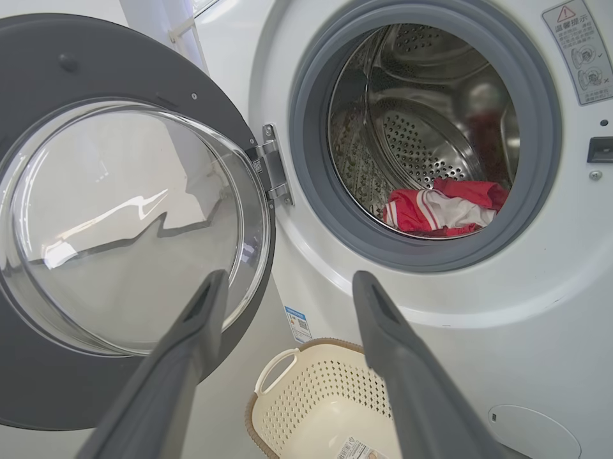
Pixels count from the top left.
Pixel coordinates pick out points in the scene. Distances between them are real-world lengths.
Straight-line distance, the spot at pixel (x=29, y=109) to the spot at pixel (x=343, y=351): 53.8 cm.
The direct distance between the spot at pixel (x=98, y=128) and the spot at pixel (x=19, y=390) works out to 25.2 cm.
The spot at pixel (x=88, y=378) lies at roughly 28.6 cm from the camera.
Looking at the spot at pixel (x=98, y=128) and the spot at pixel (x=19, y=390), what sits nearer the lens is the spot at pixel (x=19, y=390).
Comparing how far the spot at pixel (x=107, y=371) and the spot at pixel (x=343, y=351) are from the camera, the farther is the spot at pixel (x=343, y=351).
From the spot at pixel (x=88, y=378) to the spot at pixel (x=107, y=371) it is 1.9 cm.
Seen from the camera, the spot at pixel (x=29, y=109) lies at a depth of 23.8 cm.
